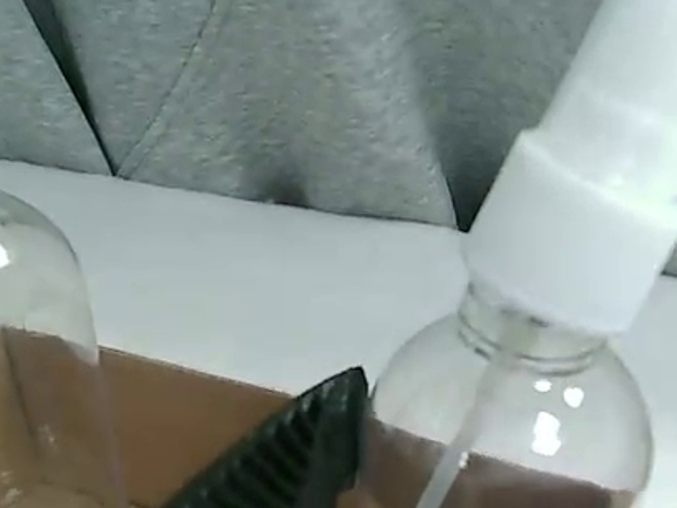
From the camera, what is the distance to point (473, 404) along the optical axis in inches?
4.24

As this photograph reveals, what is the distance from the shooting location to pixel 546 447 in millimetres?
105

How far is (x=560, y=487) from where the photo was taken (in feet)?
0.34

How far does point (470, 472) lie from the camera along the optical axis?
10.8 centimetres

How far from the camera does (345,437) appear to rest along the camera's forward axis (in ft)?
0.41

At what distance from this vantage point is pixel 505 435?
106mm
